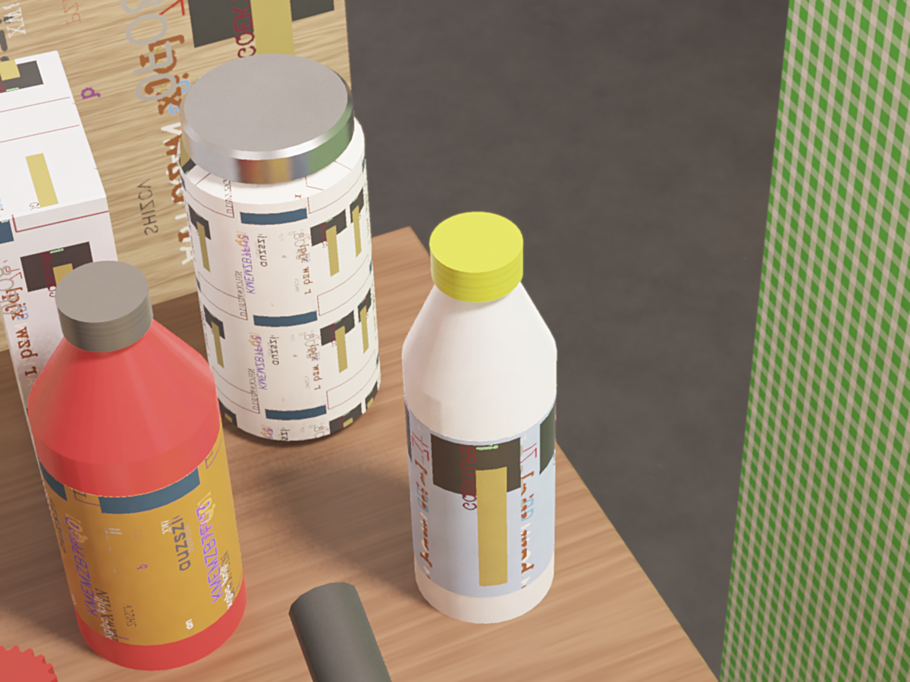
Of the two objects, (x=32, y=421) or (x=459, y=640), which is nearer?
(x=32, y=421)

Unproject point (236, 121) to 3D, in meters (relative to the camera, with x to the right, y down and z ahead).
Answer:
(-0.079, -0.079, 0.735)

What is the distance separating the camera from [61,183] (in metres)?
0.686

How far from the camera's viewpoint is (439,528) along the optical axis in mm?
725

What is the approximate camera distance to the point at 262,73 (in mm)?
757

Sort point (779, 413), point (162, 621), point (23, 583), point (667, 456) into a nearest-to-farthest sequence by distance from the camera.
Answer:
point (162, 621), point (23, 583), point (779, 413), point (667, 456)

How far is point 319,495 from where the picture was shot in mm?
803

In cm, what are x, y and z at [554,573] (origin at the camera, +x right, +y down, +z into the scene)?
(3.8, 8.8, 77.0)

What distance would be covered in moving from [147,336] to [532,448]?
0.137 m

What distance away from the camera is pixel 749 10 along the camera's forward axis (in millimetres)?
2268

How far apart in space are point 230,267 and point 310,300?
0.033m

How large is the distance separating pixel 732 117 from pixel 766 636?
39.80 inches

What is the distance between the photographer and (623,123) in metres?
2.123

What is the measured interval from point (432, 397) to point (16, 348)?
5.91 inches

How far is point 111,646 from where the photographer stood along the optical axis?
0.737m

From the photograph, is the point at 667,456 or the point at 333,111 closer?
the point at 333,111

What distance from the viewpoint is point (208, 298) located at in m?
0.782
